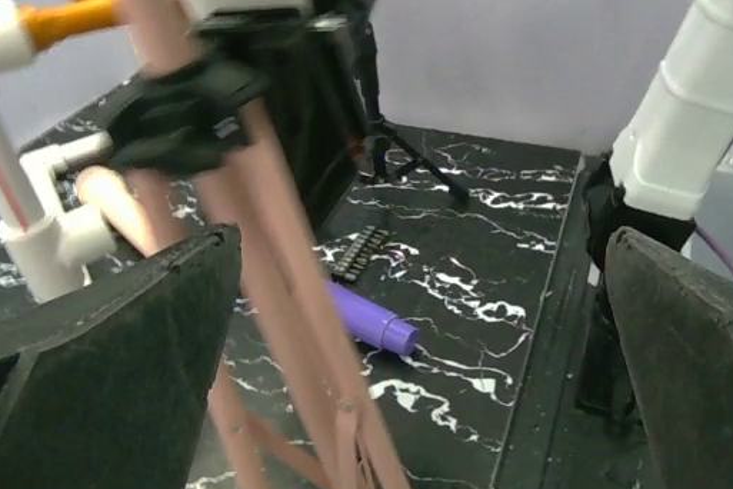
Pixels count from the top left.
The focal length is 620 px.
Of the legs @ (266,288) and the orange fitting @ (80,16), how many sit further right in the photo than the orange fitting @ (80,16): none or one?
one
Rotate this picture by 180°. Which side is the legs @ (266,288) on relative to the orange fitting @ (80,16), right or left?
left
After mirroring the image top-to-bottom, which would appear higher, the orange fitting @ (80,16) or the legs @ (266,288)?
the legs
